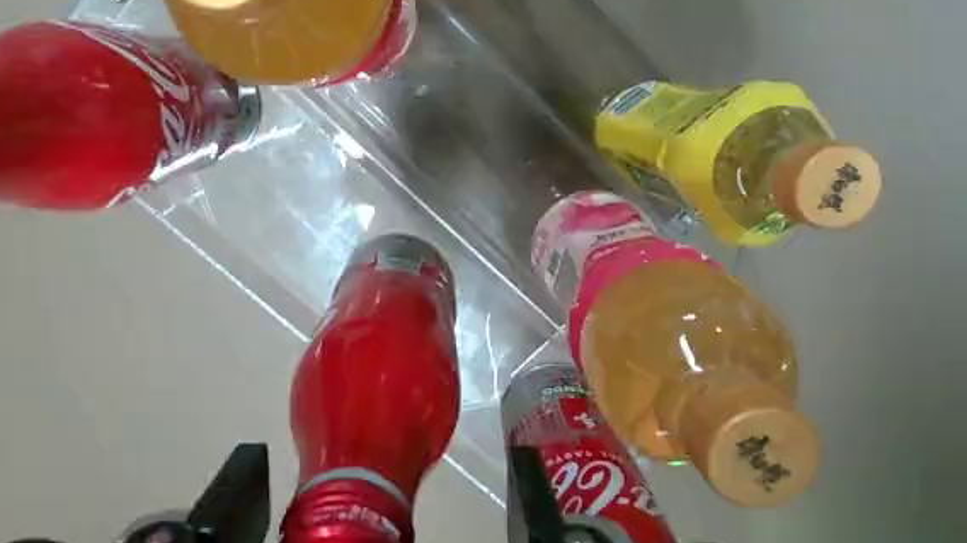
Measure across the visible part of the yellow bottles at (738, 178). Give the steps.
True span ≈ 6.6 cm
Edges: (738, 85), (738, 245)
Span in pixels = 245 − 85 = 160 px
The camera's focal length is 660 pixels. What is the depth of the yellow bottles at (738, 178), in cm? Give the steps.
Distance from the camera = focal length × true span ÷ span in pixels = 660 × 6.6 ÷ 160 = 27.2 cm
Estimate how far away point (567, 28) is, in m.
0.416
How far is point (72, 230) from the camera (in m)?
0.459
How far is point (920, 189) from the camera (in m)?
0.438
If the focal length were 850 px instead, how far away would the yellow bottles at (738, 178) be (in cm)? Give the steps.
Distance from the camera = focal length × true span ÷ span in pixels = 850 × 6.6 ÷ 160 = 35.1 cm
